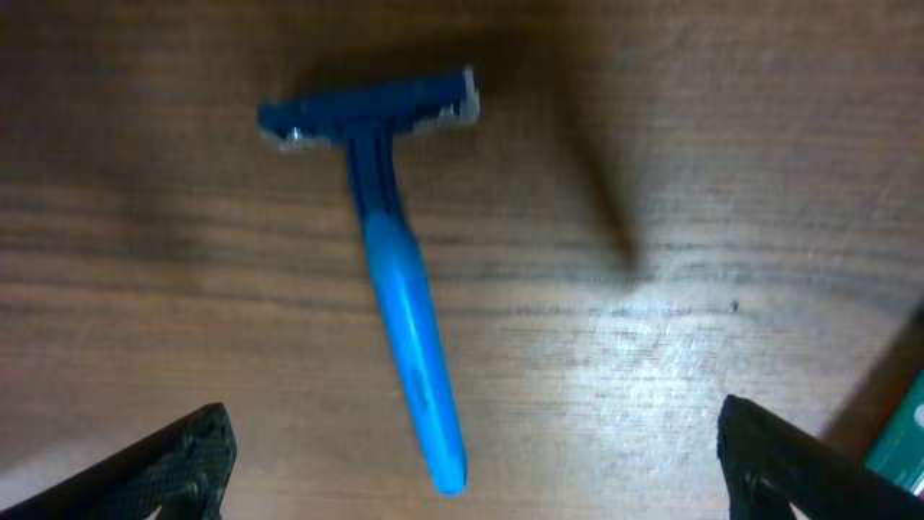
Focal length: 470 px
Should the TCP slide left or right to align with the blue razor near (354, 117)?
The lateral correction needed for the blue razor near (354, 117) is to the left.
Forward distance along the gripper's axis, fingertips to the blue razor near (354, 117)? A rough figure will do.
The forward offset of the blue razor near (354, 117) from the gripper's fingertips along the tool axis is 1 in.
